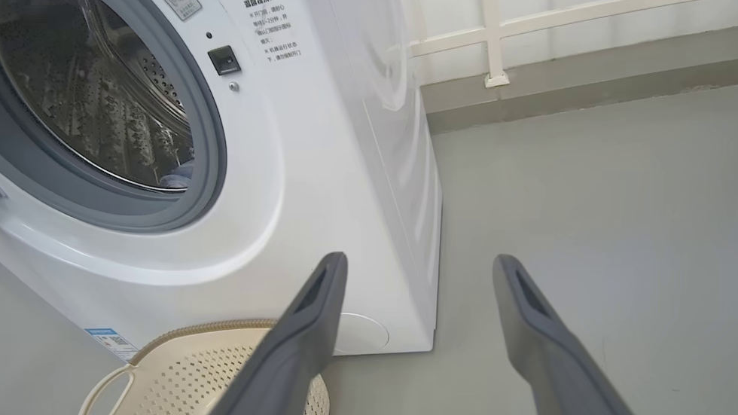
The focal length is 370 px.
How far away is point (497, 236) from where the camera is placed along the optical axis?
69.0 centimetres

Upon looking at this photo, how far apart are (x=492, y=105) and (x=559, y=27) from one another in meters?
0.351

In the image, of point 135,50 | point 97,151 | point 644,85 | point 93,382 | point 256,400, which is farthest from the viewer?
point 644,85

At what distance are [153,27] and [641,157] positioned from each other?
86.3 cm

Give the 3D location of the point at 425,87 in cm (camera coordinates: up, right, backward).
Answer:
(38.4, 18.2, -118.2)

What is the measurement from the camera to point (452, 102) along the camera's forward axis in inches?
41.61

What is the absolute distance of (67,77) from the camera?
554mm

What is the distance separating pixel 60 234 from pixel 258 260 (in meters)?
0.281

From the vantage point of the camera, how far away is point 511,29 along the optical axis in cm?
97.4

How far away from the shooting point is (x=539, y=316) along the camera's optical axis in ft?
0.260

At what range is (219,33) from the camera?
31.1 cm

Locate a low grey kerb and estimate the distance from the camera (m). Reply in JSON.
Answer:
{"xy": [605, 77], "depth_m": 0.921}

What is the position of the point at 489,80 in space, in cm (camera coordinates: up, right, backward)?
(37.0, 35.2, -105.7)

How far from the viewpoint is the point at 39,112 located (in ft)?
1.636

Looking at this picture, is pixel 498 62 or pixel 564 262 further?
pixel 498 62

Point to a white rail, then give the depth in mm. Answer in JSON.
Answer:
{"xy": [605, 13], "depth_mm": 912}

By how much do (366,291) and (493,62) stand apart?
2.782 ft

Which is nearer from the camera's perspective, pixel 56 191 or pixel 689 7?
pixel 56 191

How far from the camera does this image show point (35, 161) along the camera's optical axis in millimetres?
480
